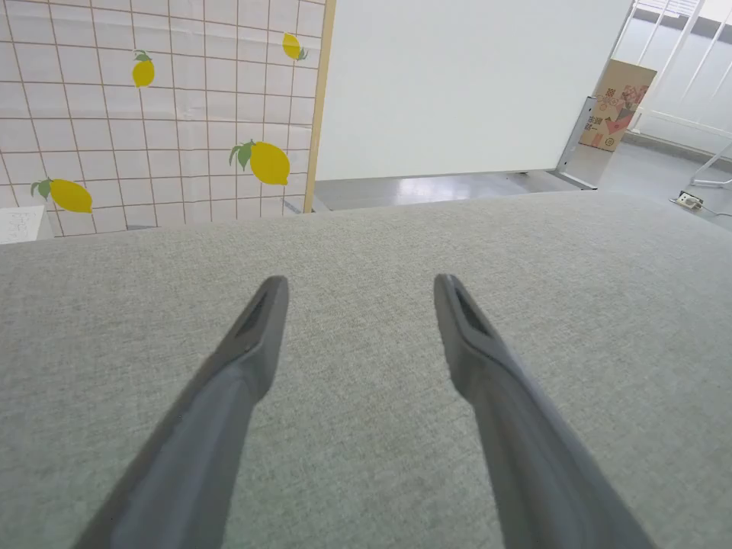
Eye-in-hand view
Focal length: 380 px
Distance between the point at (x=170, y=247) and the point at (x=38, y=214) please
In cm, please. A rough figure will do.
~54 cm.

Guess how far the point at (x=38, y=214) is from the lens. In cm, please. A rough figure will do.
~55 cm.

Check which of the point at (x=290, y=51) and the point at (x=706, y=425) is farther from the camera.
The point at (x=290, y=51).

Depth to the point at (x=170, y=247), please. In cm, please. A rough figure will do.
~20 cm.

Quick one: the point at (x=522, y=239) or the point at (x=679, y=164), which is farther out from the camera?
The point at (x=679, y=164).

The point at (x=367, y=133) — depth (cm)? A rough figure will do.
~100 cm.

